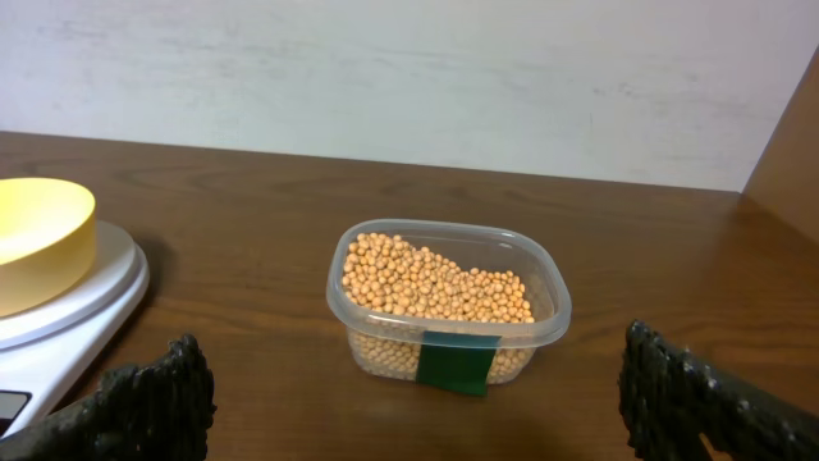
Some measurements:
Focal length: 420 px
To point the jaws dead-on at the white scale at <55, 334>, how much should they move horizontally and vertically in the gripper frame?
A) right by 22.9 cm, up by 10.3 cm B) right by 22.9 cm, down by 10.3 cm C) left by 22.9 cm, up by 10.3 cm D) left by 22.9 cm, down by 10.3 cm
D)

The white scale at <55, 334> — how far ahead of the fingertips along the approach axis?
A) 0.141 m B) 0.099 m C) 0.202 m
A)

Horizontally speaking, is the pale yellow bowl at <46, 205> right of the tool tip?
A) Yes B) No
B)

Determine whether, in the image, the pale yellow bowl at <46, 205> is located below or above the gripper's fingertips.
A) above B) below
A)

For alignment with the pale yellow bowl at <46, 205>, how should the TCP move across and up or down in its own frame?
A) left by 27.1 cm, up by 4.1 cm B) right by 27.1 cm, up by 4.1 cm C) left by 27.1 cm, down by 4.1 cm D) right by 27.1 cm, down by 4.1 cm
C)

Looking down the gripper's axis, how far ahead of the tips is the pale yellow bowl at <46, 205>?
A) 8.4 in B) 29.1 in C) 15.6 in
A)

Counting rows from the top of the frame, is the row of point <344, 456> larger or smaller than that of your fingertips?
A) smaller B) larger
B)

